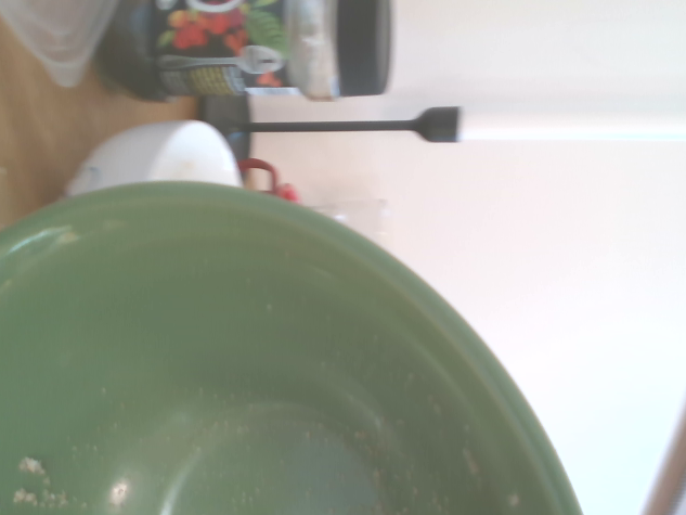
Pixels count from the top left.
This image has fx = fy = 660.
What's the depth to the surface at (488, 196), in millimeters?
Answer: 647 millimeters
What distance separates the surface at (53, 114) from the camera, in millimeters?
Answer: 324 millimeters
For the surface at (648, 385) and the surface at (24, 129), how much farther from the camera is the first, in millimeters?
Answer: 426 millimeters
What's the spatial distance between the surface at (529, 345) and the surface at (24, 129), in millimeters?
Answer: 575 millimeters
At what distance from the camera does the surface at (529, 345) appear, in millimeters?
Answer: 731 millimeters
